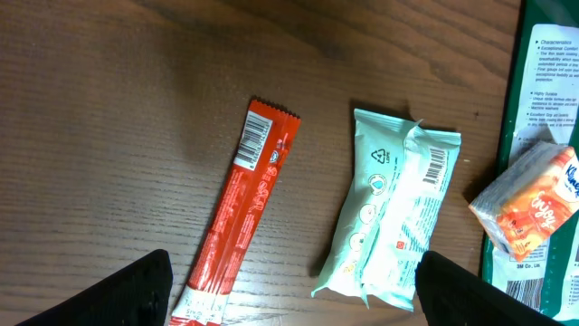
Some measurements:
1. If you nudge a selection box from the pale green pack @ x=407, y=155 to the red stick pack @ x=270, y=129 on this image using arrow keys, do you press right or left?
left
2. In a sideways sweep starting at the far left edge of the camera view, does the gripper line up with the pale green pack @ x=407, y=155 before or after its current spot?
after
